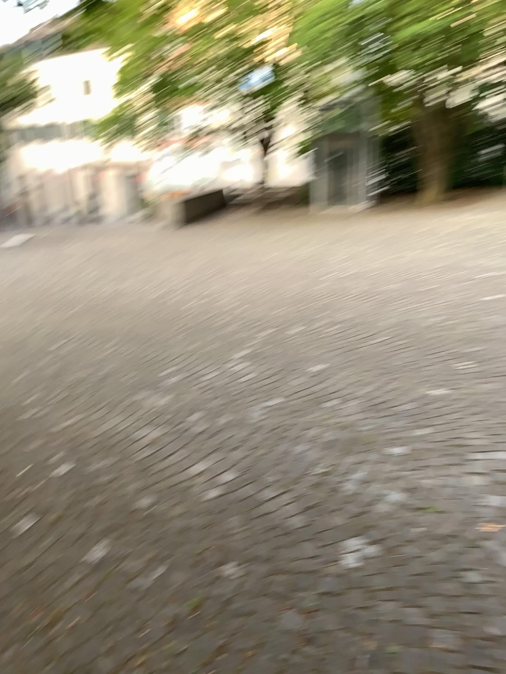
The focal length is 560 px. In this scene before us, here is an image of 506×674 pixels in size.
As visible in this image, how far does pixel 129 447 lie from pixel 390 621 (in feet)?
6.58

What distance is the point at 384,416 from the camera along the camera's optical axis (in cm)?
361

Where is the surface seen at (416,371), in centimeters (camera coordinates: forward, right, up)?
(430, 124, -28)

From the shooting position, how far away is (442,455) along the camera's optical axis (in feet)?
9.99

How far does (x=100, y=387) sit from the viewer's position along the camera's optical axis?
463 centimetres

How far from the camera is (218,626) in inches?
82.9

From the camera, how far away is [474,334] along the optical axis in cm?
495

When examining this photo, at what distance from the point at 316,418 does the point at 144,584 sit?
166 centimetres

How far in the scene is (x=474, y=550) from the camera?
7.65ft

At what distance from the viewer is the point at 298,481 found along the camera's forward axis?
9.75 feet

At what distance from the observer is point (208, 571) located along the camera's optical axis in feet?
7.86

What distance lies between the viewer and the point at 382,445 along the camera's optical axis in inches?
127

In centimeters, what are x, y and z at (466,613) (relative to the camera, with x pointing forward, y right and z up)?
(205, 77, -102)

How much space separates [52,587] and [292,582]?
1.04 metres

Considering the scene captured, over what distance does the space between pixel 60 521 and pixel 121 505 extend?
0.31 meters

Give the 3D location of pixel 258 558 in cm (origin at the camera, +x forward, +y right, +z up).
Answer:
(244, 2, -97)

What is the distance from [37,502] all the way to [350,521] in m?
1.70

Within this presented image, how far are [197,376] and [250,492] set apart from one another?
6.21 ft
